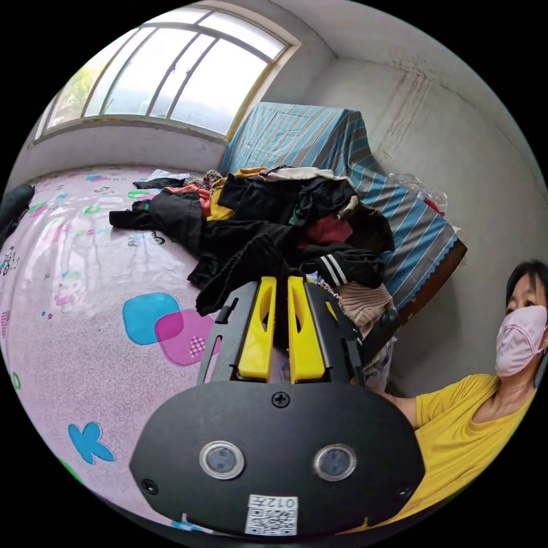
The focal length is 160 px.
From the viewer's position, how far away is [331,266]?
1.484ft

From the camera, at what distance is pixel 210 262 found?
530 millimetres

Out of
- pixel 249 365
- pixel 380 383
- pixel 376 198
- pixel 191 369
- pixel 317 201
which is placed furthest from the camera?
pixel 376 198

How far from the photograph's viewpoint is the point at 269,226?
0.589 meters

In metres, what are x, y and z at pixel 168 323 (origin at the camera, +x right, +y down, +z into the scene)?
(-0.258, 0.108, 0.326)

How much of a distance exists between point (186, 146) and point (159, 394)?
2240 millimetres

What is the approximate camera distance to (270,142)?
1192 millimetres

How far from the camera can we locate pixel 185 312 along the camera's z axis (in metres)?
0.374

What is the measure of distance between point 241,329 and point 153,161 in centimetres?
220.7

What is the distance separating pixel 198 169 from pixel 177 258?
1.840m

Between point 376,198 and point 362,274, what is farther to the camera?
point 376,198

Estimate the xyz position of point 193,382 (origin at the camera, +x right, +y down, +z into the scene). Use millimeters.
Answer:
(-168, 210, 261)

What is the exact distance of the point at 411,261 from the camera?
806 mm

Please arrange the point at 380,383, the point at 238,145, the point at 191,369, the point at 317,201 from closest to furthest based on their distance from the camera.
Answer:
the point at 191,369 < the point at 380,383 < the point at 317,201 < the point at 238,145

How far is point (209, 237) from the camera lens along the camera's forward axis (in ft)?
1.901

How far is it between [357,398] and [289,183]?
2.706ft

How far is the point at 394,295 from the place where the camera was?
0.902m

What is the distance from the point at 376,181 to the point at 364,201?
0.175m

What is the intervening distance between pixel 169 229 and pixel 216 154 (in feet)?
5.929

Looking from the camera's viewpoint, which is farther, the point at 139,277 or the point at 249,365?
the point at 139,277

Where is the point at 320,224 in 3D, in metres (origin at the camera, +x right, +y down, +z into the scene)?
(0.186, -0.225, 0.633)

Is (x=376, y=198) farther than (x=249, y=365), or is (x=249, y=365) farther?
(x=376, y=198)

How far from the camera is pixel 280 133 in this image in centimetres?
111.4
